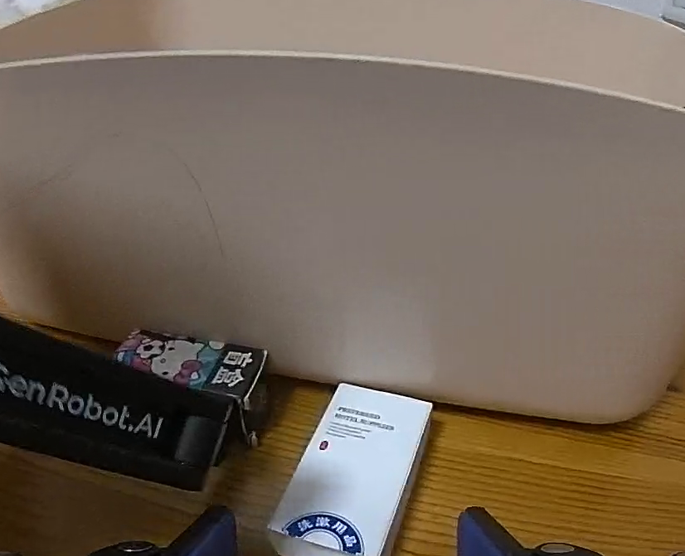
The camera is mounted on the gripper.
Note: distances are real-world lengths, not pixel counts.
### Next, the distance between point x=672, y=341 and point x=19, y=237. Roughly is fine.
approx. 226 mm

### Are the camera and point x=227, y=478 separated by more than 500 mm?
no

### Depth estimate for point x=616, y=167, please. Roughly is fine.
approx. 138 mm

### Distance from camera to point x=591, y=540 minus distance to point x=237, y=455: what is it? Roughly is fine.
approx. -29 mm

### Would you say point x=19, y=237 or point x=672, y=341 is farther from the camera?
point x=19, y=237

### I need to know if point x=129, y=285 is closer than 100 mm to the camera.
no

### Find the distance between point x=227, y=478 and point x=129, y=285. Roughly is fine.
approx. 74 mm

